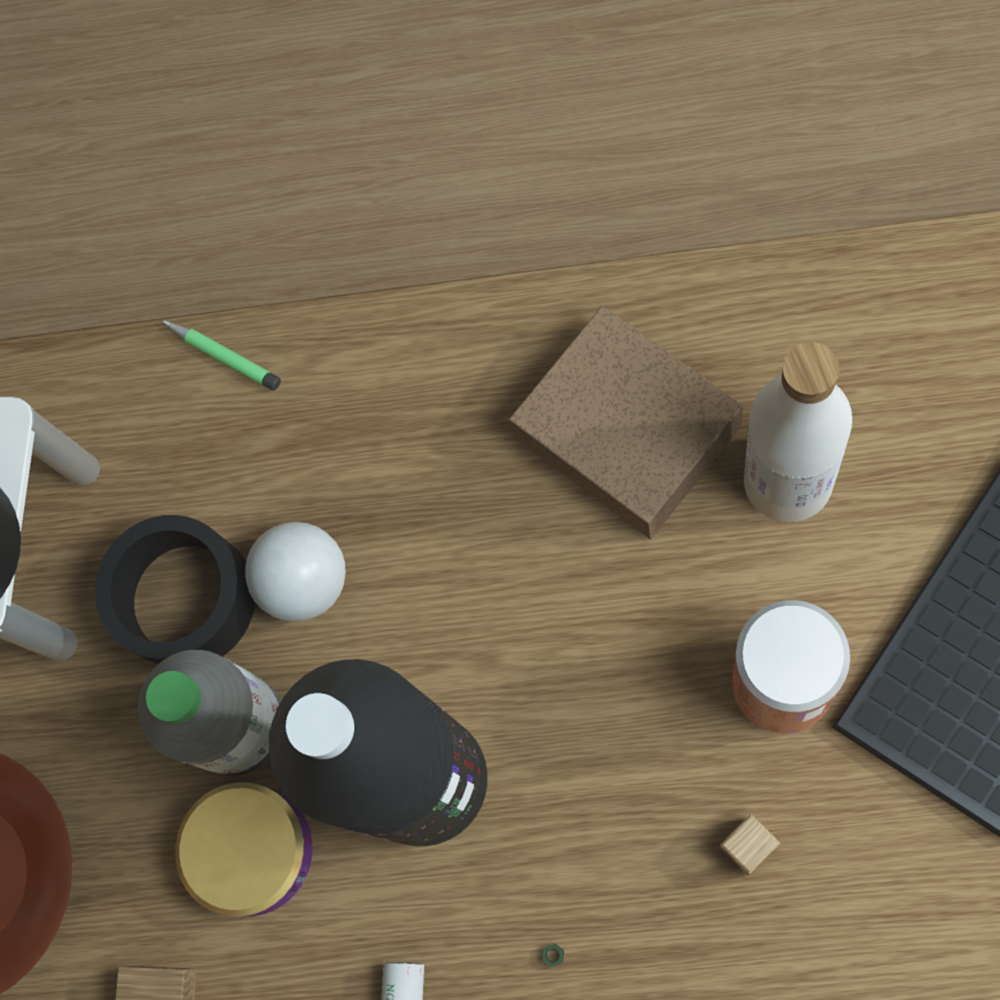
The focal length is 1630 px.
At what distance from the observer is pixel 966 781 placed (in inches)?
40.41

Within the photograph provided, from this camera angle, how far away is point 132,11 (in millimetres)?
2325

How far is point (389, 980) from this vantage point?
103.1 centimetres

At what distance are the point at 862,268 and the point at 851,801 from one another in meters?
0.37

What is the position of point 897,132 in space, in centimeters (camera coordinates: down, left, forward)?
(-48.2, -52.2, 214.2)

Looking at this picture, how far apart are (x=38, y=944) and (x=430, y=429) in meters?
0.43

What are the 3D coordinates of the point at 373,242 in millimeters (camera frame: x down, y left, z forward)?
(-346, 170, 2191)

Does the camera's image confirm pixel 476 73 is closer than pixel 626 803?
No

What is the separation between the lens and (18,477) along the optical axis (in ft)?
3.42

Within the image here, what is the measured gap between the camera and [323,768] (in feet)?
2.66

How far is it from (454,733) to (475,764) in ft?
0.25

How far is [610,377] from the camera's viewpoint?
3.569 feet

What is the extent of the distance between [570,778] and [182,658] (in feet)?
0.87

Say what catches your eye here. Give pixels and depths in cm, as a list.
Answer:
- ball (295, 571): 106.2 cm

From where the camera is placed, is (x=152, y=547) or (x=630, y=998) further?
(x=152, y=547)

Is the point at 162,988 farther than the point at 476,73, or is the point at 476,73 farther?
the point at 476,73

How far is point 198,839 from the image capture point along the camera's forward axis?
1.06 meters

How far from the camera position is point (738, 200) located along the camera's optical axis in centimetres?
214.5
